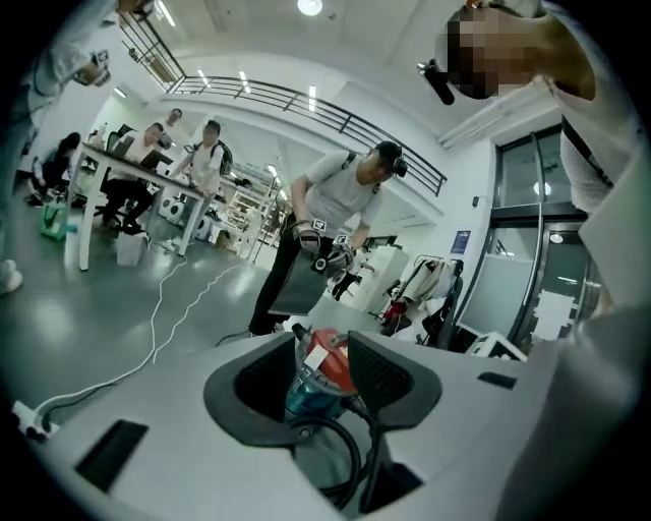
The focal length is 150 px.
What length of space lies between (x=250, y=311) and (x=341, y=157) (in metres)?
1.362

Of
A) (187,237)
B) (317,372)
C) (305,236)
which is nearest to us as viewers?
(317,372)

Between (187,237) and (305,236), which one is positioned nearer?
(305,236)

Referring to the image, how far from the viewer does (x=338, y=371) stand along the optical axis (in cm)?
47.9

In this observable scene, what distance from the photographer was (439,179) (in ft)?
10.207

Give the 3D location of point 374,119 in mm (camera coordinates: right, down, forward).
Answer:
(1178, -3273, 2802)

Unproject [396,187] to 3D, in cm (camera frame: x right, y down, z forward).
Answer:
(155.8, -154.9, 302.0)

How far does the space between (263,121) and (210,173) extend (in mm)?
1853

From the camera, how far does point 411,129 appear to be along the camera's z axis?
9.667 feet

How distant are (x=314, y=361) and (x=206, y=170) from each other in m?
2.109

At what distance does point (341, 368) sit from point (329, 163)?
3.507 ft

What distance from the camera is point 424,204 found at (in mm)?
3099

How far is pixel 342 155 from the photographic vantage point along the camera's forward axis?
2.880 ft

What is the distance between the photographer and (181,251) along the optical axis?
1.384 m

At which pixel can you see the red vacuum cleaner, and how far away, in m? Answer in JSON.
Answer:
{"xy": [328, 369], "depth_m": 0.493}

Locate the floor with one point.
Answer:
(122, 305)

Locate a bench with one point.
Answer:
(132, 170)

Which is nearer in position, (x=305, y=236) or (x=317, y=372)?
(x=317, y=372)

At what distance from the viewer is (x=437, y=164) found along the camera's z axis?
308.2 centimetres

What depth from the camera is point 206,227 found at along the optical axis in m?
2.197
